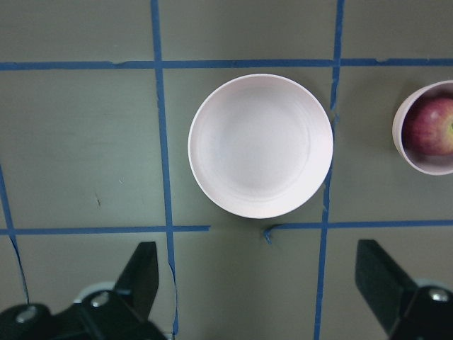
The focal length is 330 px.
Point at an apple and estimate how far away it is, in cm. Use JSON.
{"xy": [432, 127], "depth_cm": 41.5}
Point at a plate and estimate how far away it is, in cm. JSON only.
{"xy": [260, 144], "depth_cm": 46.9}
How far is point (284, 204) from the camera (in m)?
0.48
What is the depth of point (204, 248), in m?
0.52
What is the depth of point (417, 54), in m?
0.45
